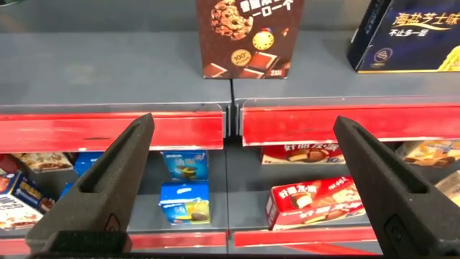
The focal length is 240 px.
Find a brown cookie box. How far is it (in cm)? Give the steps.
Position in the image: (248, 27)
Opposite edges: (200, 39), (295, 39)
Apparent span = 295 − 200 = 95 px
Actual span ≈ 9.0 cm
Distance from the camera = focal length × actual span / apparent span = 240 × 9.0 / 95 = 22.7 cm
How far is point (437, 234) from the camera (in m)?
0.06
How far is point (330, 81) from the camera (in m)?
0.25
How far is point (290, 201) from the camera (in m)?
0.44
